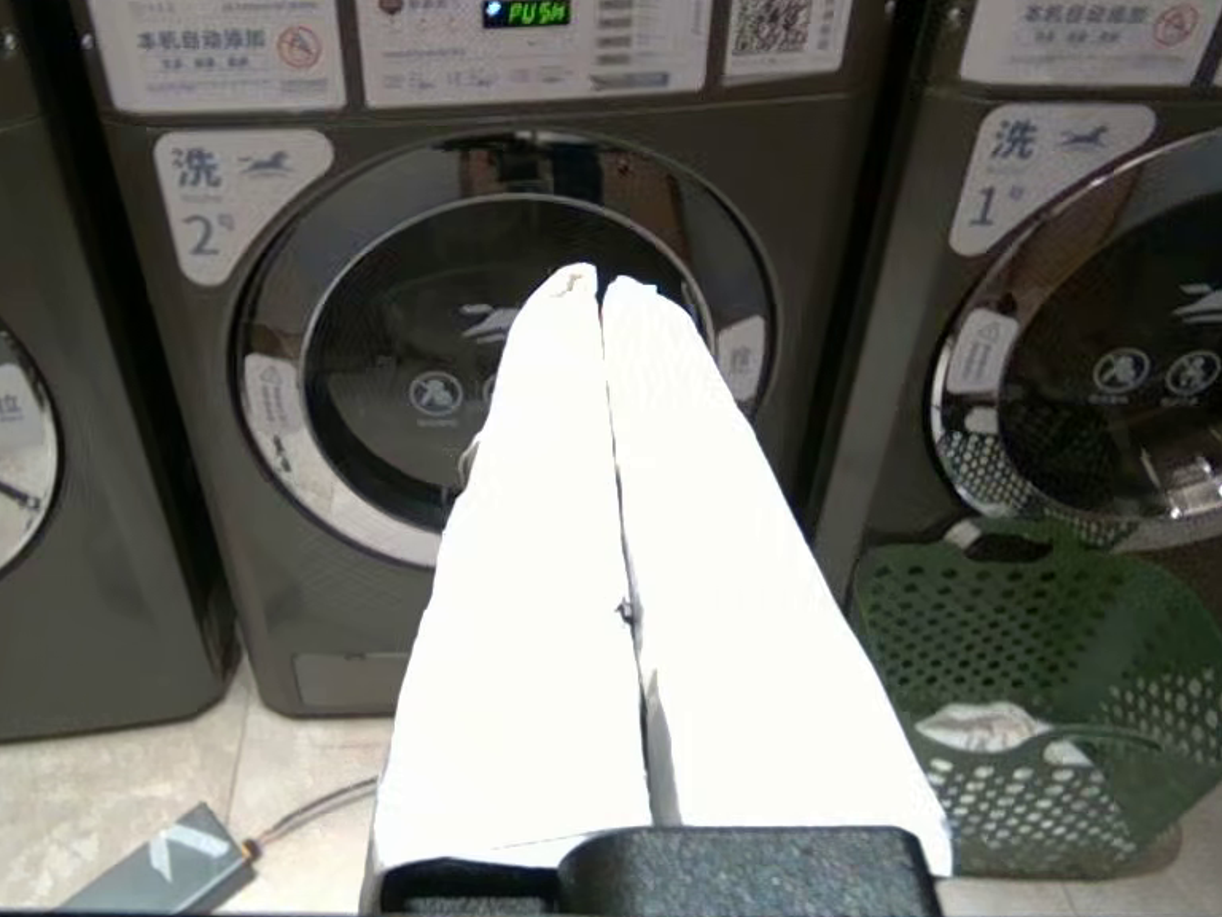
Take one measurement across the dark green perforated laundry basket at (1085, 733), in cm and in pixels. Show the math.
True size ≈ 42.2 cm
Edges: (998, 521), (1141, 867)
Size in the image = √((1141 - 998)² + (867 - 521)²) = 374 px
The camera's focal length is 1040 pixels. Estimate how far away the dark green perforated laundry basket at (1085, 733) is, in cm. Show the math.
Distance from the camera = focal length × true size / size in the image = 1040 × 42.2 / 374 = 117.3 cm
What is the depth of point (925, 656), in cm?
130.5
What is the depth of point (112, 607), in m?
1.231
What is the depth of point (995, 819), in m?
1.125
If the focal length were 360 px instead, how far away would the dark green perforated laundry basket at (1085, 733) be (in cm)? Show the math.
Distance from the camera = focal length × true size / size in the image = 360 × 42.2 / 374 = 40.6 cm
